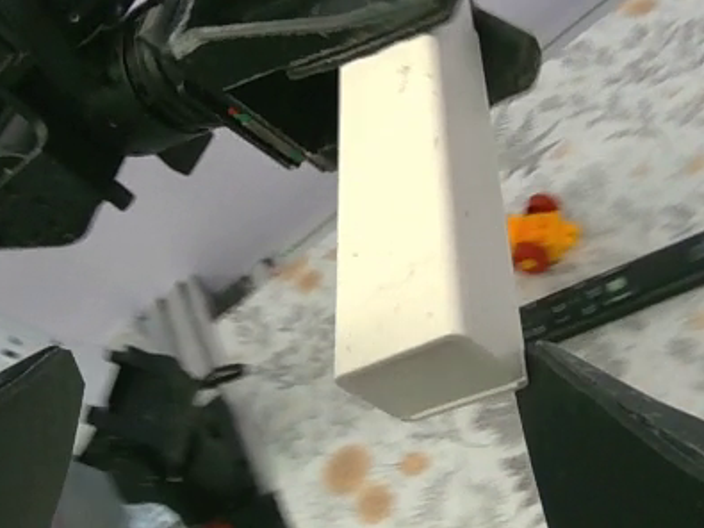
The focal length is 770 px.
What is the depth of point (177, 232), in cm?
83.7
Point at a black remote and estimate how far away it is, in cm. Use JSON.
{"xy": [690, 264], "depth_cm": 49.3}
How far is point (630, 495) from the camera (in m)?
0.10
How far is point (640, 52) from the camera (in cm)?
68.1
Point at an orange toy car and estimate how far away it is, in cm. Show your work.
Location: (542, 234)
Edge pixels: (518, 214), (559, 259)
Size in the image = √((559 − 518)² + (259 − 214)²) = 61 px
True size ≈ 4.7 cm
Distance from the camera = focal length × true size ÷ size in the image = 770 × 4.7 ÷ 61 = 59.3 cm
